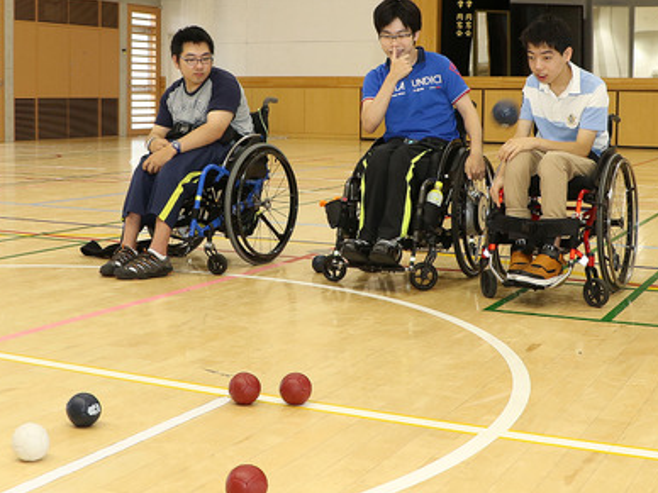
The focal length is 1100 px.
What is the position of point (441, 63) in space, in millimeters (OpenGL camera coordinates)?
(458, 743, -4459)

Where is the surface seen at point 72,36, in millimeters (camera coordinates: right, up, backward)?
(-3733, 3058, -16105)

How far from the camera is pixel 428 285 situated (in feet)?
13.9

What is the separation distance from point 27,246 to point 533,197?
2578mm

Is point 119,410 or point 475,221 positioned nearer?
point 119,410

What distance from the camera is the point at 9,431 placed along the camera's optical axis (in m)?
2.49

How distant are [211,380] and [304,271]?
182 centimetres

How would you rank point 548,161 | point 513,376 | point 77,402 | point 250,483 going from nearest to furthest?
1. point 250,483
2. point 77,402
3. point 513,376
4. point 548,161

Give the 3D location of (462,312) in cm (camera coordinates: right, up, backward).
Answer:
(47, -23, -387)

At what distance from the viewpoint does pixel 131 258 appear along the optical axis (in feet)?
14.9

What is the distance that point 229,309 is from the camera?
390 centimetres

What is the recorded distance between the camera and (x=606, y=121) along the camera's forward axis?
4.11 meters

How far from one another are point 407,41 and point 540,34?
21.3 inches

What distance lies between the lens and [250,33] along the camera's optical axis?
56.5ft

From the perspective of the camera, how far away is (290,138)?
55.5 feet

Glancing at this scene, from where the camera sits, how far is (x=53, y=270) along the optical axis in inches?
185

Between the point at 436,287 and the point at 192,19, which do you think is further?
the point at 192,19

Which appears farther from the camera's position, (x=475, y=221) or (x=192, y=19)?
(x=192, y=19)

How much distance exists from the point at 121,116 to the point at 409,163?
45.0 feet

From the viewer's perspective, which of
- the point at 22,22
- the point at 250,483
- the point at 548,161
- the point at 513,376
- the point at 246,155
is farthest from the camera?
the point at 22,22

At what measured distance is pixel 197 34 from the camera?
4.75 metres

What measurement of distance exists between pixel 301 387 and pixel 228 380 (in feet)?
1.05

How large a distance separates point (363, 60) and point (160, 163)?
1219 centimetres
